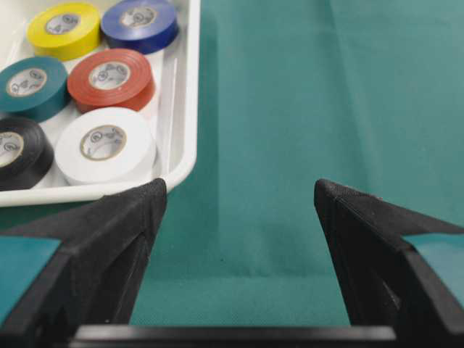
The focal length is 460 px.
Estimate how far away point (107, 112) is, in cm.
38.0
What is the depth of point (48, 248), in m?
0.097
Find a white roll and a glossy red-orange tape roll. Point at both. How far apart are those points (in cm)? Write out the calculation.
White roll: at (106, 146), depth ≈ 37.9 cm
Glossy red-orange tape roll: at (114, 77), depth ≈ 41.6 cm
Offset in the image plane ≈ 6.4 cm
Depth offset = 41.6 - 37.9 = 3.7 cm
Straight-line distance = sqrt(offset in the image plane^2 + depth offset^2) = sqrt(6.4^2 + 3.7^2) = 7.4 cm
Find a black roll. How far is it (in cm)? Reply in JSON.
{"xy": [31, 162], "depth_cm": 35.7}
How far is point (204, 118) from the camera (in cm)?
39.7
